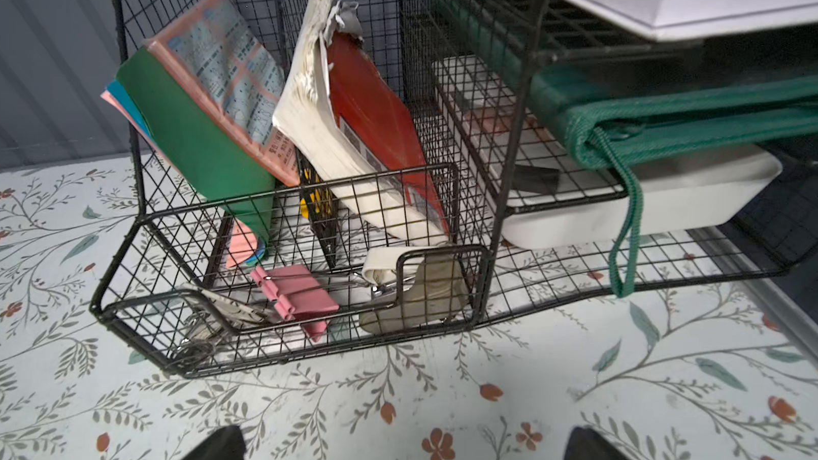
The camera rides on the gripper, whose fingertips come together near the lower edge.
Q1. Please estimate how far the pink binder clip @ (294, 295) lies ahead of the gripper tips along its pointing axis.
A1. 10.9 centimeters

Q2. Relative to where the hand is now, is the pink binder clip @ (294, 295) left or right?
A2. left

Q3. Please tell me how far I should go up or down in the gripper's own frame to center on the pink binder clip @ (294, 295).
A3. 2.6 centimeters down

